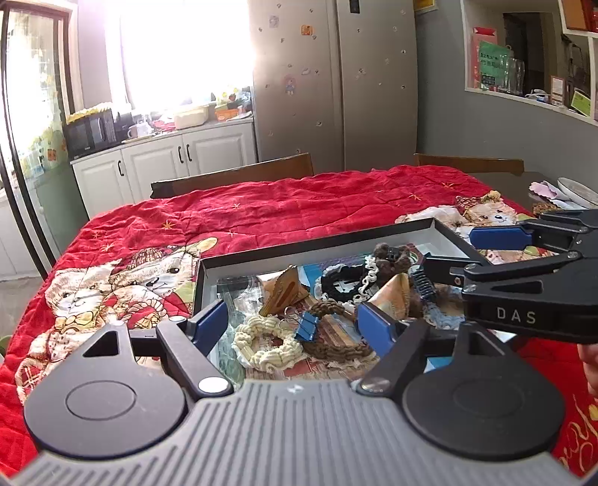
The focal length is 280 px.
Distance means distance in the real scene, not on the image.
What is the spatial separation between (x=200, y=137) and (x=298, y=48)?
0.834 metres

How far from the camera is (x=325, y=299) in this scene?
0.941 ft

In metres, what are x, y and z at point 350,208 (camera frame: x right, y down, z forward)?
(0.096, -0.053, 0.490)

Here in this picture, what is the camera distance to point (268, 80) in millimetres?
1204

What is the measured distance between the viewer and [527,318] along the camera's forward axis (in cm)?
8.6

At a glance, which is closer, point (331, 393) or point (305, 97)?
point (331, 393)

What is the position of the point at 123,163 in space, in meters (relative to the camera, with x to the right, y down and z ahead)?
(-1.168, -0.505, 1.574)

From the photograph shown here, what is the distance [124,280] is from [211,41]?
2.091 metres

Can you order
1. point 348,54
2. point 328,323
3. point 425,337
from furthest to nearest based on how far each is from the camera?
1. point 348,54
2. point 328,323
3. point 425,337

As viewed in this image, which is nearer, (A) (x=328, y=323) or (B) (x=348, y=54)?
(A) (x=328, y=323)

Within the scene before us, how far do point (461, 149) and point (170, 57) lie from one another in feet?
6.988

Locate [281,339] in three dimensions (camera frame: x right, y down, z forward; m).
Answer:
(-0.014, 0.093, 0.243)

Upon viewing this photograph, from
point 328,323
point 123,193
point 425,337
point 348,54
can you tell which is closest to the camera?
point 425,337

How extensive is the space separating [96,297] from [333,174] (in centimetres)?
53.0

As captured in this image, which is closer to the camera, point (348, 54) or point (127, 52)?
point (348, 54)

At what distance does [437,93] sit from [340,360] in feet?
5.159

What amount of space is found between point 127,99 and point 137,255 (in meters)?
2.096

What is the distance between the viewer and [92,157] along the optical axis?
1.496 meters

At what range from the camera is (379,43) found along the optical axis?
3.847 ft

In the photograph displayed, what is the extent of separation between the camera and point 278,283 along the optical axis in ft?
0.859

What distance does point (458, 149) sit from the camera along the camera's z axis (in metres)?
1.223

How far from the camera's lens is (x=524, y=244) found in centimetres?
15.1

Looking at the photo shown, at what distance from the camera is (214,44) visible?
1.688 meters
